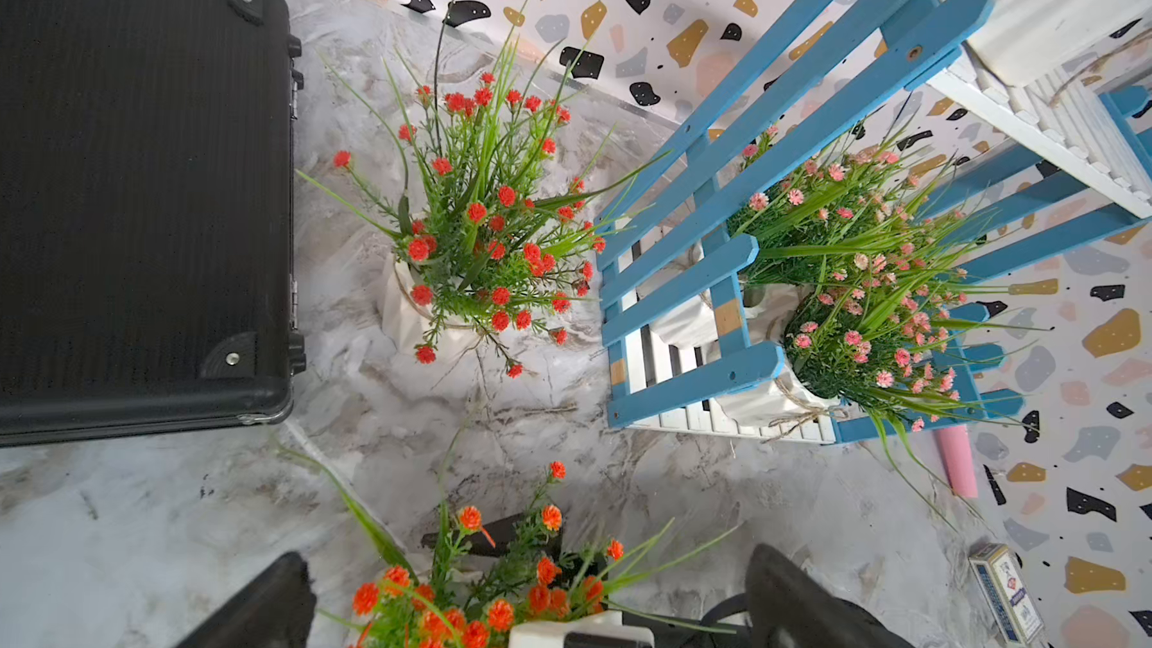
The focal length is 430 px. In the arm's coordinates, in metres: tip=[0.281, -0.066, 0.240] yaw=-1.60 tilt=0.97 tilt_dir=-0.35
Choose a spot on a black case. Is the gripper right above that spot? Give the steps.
Black case: at (110, 81)
Spot straight below the gripper: (386, 549)
Gap right in the picture: about -0.194 m
Gap up in the picture: about 0.231 m
Picture right, in the arm's axes = (cos(yaw), sin(yaw)) = (cos(-1.60), sin(-1.60)) = (-0.029, -1.000)
Picture up, in the arm's axes = (-sin(yaw), cos(yaw)) = (1.000, -0.029)
Move = gap right * picture right + gap up * picture up = -0.194 * (-0.029, -1.000) + 0.231 * (1.000, -0.029) = (0.237, 0.187) m
Target = tip + move = (0.281, -0.066) + (0.237, 0.187) = (0.518, 0.121) m
Length of the move = sqrt(0.237^2 + 0.187^2) = 0.302 m
Lined up (within 0.02 m)? 0.302 >= 0.02, so no
